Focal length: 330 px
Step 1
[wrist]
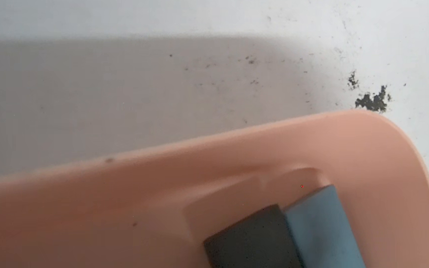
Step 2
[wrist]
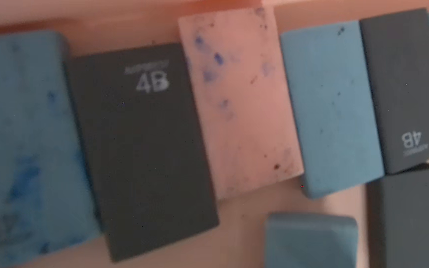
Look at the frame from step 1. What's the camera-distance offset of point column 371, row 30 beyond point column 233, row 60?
0.028 metres
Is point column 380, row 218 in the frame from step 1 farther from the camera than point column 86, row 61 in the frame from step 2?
yes
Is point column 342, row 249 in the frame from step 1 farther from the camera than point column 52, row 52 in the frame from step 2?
yes
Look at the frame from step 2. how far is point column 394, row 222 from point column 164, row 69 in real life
0.077 metres
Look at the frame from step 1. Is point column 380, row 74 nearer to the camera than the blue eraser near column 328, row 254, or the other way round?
the blue eraser near column 328, row 254
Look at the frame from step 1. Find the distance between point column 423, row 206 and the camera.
0.097 metres
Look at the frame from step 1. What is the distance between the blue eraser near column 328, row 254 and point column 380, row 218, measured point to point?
0.023 metres
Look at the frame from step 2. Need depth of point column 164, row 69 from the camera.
0.085 metres
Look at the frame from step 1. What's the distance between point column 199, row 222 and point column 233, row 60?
0.057 metres
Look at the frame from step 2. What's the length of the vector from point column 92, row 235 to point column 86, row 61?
0.036 metres
